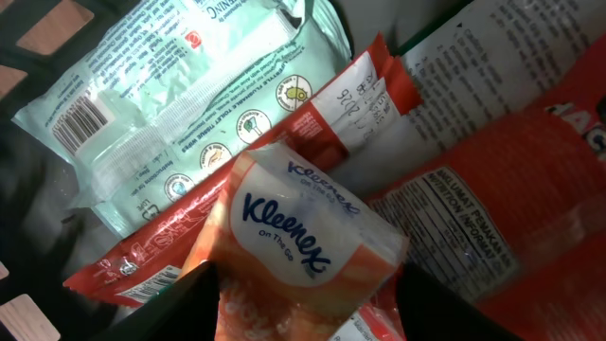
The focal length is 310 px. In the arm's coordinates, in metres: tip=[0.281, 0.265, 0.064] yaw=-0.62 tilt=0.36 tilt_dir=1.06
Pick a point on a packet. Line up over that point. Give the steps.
Packet: at (306, 251)
Spot straight below the gripper: (302, 279)
Offset right in the image ≈ 0.002 m
Offset up in the image ≈ 0.013 m
Image right, in the arm's axes = (cos(yaw), sin(yaw)) = (cos(-0.62), sin(-0.62)) = (0.814, -0.581)
Image up, in the arm's axes = (-sin(yaw), cos(yaw)) = (0.581, 0.814)
Move = offset right * image right + offset up * image up = 0.002 * (0.814, -0.581) + 0.013 * (0.581, 0.814) = (0.009, 0.009) m
Target = tip + move = (0.281, 0.265) + (0.009, 0.009) = (0.290, 0.274) m
Distance to move = sqrt(0.009^2 + 0.009^2) = 0.013 m
Lined up before moving (within 0.02 m)? 0.013 < 0.02, so yes
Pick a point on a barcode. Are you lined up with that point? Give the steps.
Barcode: at (82, 119)
Spot straight below the gripper: (302, 279)
Offset right in the image ≈ -0.086 m
Offset up in the image ≈ 0.049 m
Image right, in the arm's axes = (cos(yaw), sin(yaw)) = (cos(-0.62), sin(-0.62)) = (0.814, -0.581)
Image up, in the arm's axes = (-sin(yaw), cos(yaw)) = (0.581, 0.814)
Move = offset right * image right + offset up * image up = -0.086 * (0.814, -0.581) + 0.049 * (0.581, 0.814) = (-0.042, 0.090) m
Target = tip + move = (0.281, 0.265) + (-0.042, 0.090) = (0.239, 0.355) m
Distance to move = sqrt((-0.042)^2 + 0.090^2) = 0.099 m
Lined up (within 0.02 m)? 0.099 >= 0.02, so no
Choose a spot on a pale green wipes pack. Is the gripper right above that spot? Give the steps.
Pale green wipes pack: at (123, 117)
Spot straight below the gripper: (302, 279)
Offset right in the image ≈ -0.069 m
Offset up in the image ≈ 0.050 m
Image right, in the arm's axes = (cos(yaw), sin(yaw)) = (cos(-0.62), sin(-0.62)) = (0.814, -0.581)
Image up, in the arm's axes = (-sin(yaw), cos(yaw)) = (0.581, 0.814)
Move = offset right * image right + offset up * image up = -0.069 * (0.814, -0.581) + 0.050 * (0.581, 0.814) = (-0.027, 0.081) m
Target = tip + move = (0.281, 0.265) + (-0.027, 0.081) = (0.254, 0.346) m
Distance to move = sqrt((-0.027)^2 + 0.081^2) = 0.085 m
Lined up (within 0.02 m)? 0.085 >= 0.02, so no
